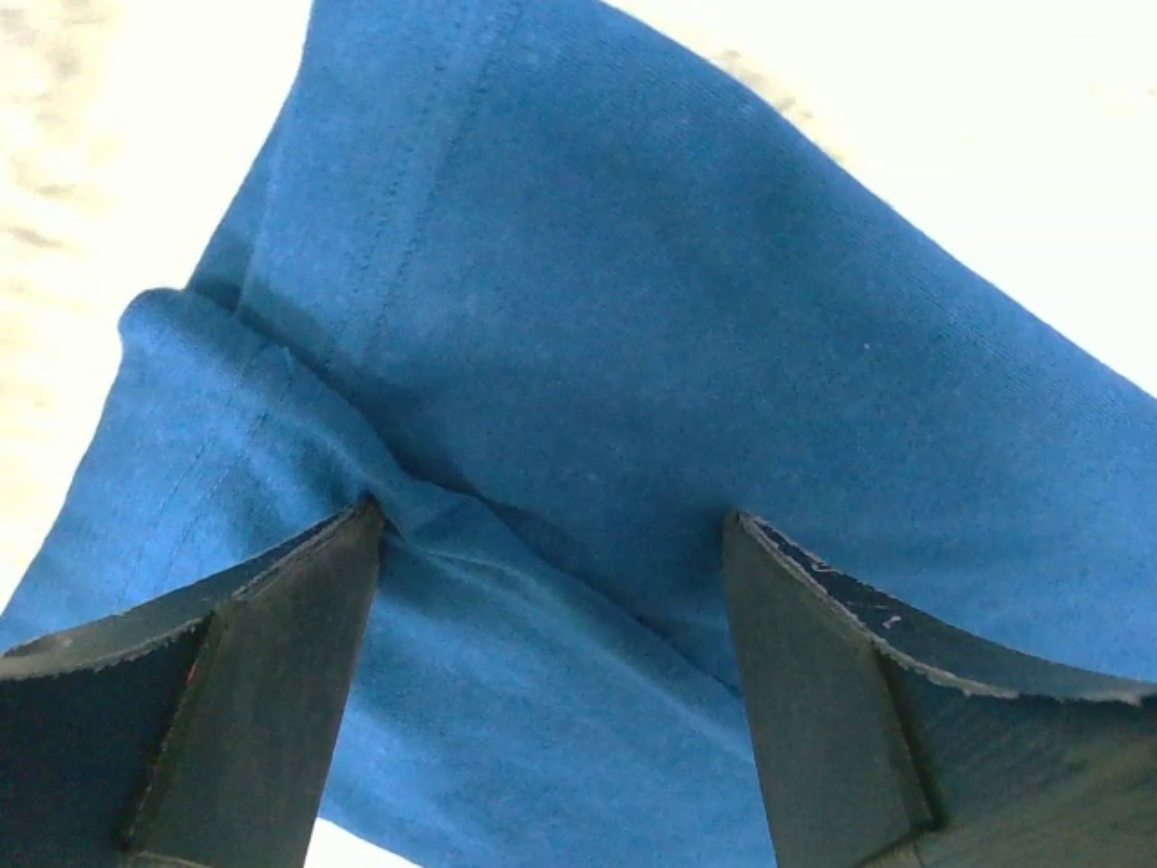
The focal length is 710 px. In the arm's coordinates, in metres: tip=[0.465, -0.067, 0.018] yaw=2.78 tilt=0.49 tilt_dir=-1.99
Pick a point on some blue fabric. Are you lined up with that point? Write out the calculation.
Blue fabric: pixel (532, 288)
Spot straight below the gripper: (547, 522)
Offset right in the picture ≈ -0.003 m
Offset up in the picture ≈ 0.049 m
Picture right, in the arm's axes = (cos(yaw), sin(yaw)) = (cos(2.78), sin(2.78)) = (-0.935, 0.354)
Picture up, in the arm's axes = (-sin(yaw), cos(yaw)) = (-0.354, -0.935)
Move = offset right * picture right + offset up * picture up = -0.003 * (-0.935, 0.354) + 0.049 * (-0.354, -0.935) = (-0.015, -0.047) m
New position = tip + move = (0.465, -0.067) + (-0.015, -0.047) = (0.450, -0.114) m
Length of the move = sqrt((-0.015)^2 + (-0.047)^2) = 0.049 m
Lined up (within 0.02 m)? 0.049 >= 0.02, so no
